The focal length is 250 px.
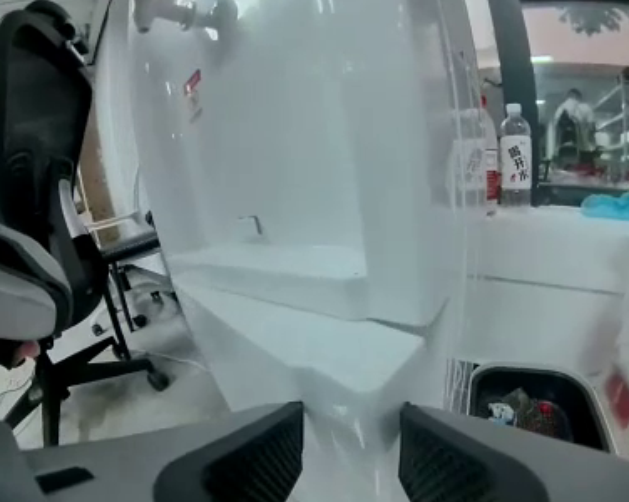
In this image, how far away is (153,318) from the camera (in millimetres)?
1267

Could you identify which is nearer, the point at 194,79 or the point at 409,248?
the point at 409,248

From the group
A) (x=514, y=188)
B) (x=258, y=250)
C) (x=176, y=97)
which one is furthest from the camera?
(x=514, y=188)

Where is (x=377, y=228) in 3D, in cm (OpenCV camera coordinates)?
(2.4, -0.9, 9.7)

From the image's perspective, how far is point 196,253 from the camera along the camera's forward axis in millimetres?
254

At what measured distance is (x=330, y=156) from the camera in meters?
0.132

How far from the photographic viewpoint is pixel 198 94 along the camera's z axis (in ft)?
0.670

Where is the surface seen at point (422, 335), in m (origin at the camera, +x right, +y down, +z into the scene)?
(0.048, 0.037, 0.101)

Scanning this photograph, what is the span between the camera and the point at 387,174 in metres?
0.088

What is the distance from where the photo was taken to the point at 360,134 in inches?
3.58

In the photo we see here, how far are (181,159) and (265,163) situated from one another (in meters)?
0.130

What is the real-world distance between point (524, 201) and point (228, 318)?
1.925ft

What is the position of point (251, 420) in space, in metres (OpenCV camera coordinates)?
(-0.023, 0.056, 0.074)

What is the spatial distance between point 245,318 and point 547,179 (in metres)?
0.729

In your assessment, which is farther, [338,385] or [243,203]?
[243,203]

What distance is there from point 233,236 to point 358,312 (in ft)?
0.474

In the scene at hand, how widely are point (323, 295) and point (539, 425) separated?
1.269ft

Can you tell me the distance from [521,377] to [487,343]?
0.135 m

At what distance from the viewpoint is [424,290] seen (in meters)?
0.095

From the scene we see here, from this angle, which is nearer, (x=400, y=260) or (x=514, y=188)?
(x=400, y=260)

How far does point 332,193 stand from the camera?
13.8 centimetres

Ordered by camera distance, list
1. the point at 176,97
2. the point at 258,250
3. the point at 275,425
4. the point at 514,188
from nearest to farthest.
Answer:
the point at 275,425 < the point at 258,250 < the point at 176,97 < the point at 514,188

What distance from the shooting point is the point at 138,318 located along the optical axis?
1200mm
